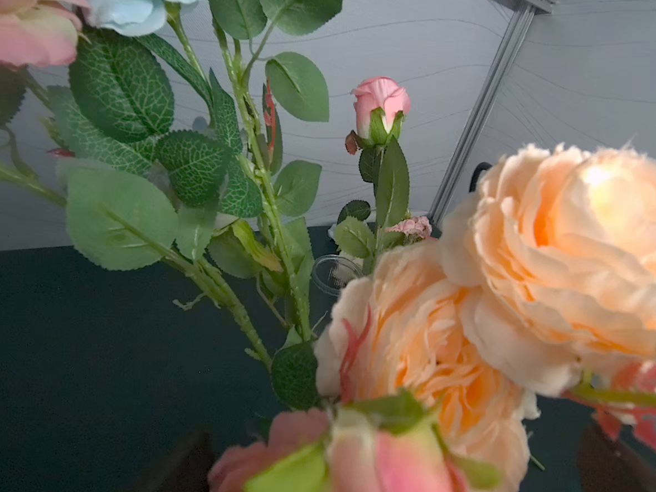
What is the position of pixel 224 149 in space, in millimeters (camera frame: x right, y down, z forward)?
(-44, -40, 177)

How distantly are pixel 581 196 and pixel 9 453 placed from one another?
1.854 feet

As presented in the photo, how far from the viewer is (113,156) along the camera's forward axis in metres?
0.181

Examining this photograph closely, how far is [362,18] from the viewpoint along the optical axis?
64.9 cm

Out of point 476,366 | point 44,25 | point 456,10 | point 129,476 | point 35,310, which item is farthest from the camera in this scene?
point 456,10

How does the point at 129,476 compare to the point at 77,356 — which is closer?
the point at 129,476

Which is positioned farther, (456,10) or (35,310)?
(456,10)

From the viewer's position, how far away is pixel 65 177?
0.158 metres

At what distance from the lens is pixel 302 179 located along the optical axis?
0.236 m

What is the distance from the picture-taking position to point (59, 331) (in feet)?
1.844

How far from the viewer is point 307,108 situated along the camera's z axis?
222mm

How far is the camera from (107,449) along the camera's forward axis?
0.464 m

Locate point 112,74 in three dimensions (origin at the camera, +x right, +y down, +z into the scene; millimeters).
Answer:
(-87, -67, 173)

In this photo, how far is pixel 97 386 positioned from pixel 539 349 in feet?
1.817

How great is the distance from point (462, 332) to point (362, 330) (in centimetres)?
3.0

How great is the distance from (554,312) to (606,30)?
85.0 centimetres

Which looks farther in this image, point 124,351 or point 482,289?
point 124,351

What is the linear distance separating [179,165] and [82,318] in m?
0.495

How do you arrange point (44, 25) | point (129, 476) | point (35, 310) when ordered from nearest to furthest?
point (44, 25) < point (129, 476) < point (35, 310)

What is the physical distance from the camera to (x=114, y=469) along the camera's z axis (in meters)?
0.449

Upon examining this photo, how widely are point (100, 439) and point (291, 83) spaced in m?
0.445

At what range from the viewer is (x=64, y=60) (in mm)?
145

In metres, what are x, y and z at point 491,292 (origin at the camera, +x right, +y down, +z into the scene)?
(0.044, 0.012, 0.094)
